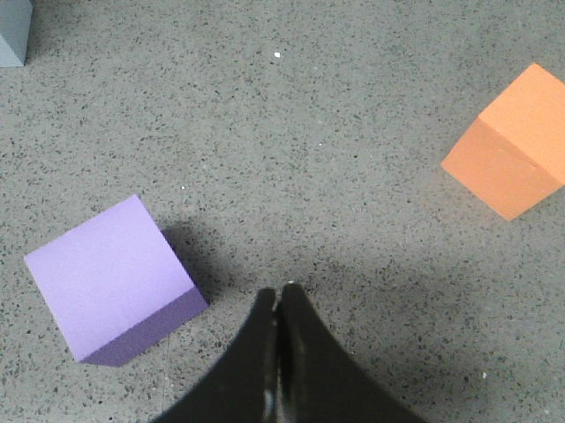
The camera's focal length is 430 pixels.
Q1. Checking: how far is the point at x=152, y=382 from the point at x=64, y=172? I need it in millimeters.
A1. Around 150 mm

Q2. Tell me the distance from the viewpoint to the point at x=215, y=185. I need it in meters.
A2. Around 0.298 m

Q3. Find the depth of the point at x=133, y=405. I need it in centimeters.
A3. Around 24.5 cm

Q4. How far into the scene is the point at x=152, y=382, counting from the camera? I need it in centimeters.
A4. Around 25.0 cm

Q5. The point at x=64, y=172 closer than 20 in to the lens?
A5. Yes

